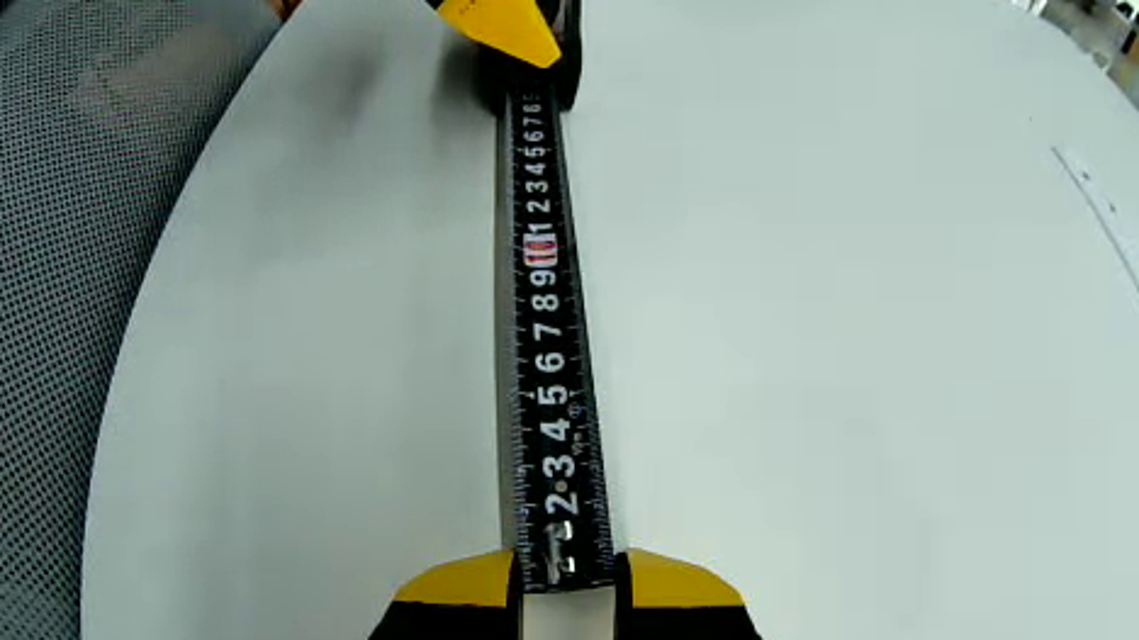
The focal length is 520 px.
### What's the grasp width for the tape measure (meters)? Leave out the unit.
0.023

